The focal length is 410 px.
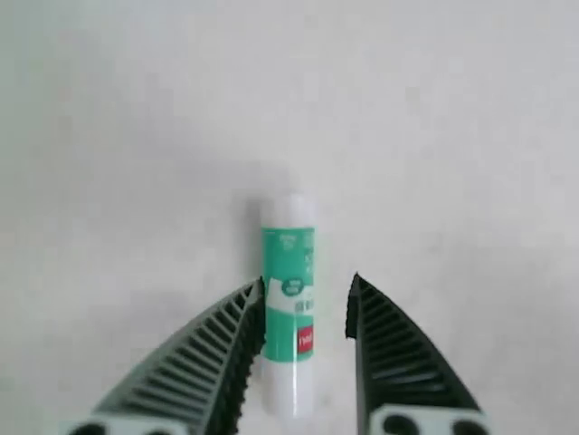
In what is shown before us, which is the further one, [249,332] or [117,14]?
[117,14]

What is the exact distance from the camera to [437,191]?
0.18 metres

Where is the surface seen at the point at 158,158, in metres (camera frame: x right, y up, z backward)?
(-0.055, 0.025, -0.171)

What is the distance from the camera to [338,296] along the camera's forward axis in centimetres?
17.6

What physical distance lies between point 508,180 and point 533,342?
0.237ft

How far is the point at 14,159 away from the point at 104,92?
4.5 centimetres

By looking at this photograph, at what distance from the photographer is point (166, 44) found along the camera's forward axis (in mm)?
173

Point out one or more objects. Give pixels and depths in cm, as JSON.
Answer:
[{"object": "glue stick", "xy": [289, 314], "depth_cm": 15.2}]

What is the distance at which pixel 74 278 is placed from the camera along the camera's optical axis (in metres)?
0.17

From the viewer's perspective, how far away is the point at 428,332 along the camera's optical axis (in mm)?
179

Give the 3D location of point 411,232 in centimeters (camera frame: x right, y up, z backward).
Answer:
(5.3, -0.6, -17.9)

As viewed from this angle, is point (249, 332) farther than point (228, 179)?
No

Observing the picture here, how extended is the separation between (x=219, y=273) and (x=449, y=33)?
0.15m

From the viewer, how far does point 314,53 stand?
6.99 inches

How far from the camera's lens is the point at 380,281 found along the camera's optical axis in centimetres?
17.7

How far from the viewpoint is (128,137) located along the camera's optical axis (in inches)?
6.71

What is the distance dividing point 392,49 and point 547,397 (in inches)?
6.66
